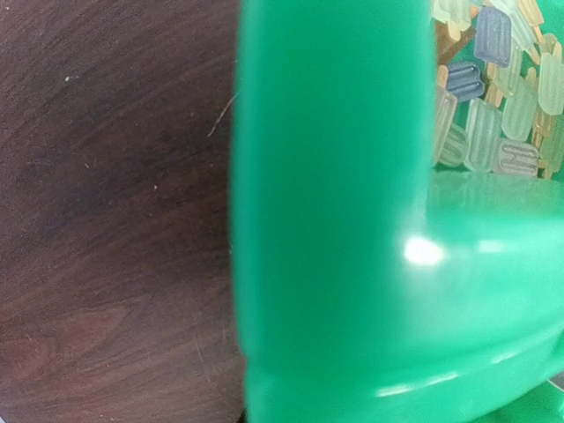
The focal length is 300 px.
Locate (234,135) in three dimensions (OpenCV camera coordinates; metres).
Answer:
(-0.026, -0.041, 0.137)

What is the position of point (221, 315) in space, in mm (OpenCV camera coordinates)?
(-36, 50, 151)

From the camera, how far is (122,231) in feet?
0.462

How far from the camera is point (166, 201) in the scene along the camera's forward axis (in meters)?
0.140

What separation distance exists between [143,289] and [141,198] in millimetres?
49

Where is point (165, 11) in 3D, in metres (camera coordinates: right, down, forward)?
(-0.068, -0.114, 0.124)

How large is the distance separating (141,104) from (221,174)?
5.8 cm

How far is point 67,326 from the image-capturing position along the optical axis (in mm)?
147

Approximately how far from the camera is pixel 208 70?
0.432ft

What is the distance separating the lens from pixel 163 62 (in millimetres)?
129

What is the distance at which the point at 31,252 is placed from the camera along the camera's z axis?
5.45 inches

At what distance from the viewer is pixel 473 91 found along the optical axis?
13.3 cm

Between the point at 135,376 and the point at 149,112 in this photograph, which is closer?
the point at 149,112

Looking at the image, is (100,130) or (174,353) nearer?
(100,130)

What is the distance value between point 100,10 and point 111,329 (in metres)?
0.192

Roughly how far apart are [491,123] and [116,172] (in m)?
0.207

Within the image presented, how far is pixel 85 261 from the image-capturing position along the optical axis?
0.465ft

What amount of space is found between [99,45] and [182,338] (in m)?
0.175

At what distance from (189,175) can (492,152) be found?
16.4 cm

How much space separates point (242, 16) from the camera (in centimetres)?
12.8
